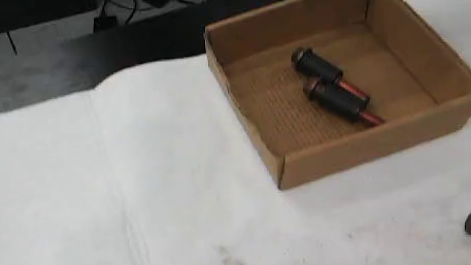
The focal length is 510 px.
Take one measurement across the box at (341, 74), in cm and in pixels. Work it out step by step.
Real size ≈ 16.9 cm
Endpoints: (236, 111), (443, 40)
Size in the image = √((443 − 236)² + (111 − 40)²) = 219 px
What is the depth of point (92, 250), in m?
0.355
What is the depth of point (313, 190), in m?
0.369
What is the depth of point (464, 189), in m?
0.360
